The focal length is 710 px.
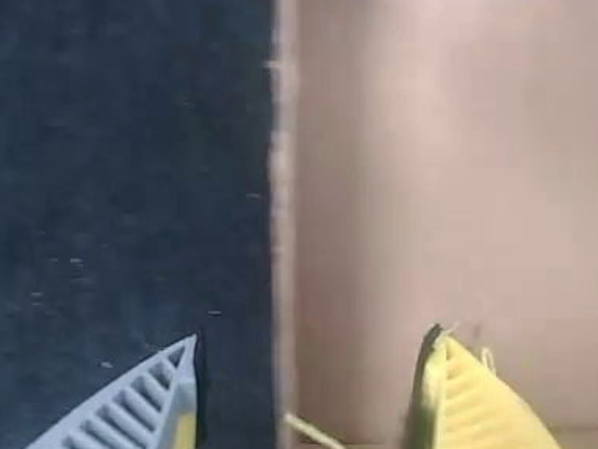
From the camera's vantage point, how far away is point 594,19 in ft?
0.501

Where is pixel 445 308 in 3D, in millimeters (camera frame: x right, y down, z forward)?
(32, 19, 156)

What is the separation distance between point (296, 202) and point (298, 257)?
12mm

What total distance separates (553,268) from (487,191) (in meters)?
0.023

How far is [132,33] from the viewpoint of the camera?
0.146 m

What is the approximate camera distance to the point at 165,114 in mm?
148

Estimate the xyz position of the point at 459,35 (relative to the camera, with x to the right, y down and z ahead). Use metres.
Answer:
(0.033, -0.039, 0.151)

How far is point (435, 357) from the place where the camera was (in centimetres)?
11.9

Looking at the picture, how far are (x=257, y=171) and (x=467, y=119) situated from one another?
4.6 centimetres

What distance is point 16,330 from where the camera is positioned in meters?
0.150

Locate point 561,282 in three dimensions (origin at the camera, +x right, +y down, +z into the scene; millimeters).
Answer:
(57, 13, 158)

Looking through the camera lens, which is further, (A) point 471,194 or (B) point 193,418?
(A) point 471,194

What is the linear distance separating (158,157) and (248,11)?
35 millimetres

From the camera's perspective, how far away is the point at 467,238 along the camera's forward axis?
156 mm

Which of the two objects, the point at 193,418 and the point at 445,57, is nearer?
the point at 193,418

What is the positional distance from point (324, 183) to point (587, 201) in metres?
0.057

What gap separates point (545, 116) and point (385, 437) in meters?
0.078

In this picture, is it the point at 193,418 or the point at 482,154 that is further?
the point at 482,154

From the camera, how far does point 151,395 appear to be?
11.2cm

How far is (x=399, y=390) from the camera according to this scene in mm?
158

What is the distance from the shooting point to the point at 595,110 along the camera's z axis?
15.5cm
